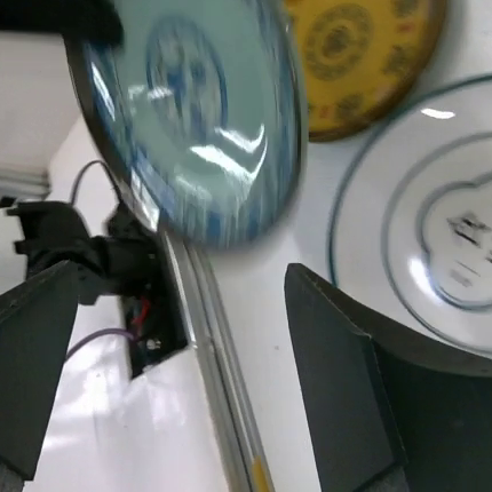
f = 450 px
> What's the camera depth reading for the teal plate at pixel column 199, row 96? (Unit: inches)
7.7
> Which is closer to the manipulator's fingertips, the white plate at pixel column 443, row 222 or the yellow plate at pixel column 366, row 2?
white plate
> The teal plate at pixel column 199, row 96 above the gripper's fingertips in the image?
yes
